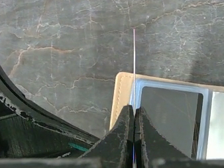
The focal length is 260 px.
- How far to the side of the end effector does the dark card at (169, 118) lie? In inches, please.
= right 1.2
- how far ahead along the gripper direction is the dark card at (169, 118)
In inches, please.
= 1.6
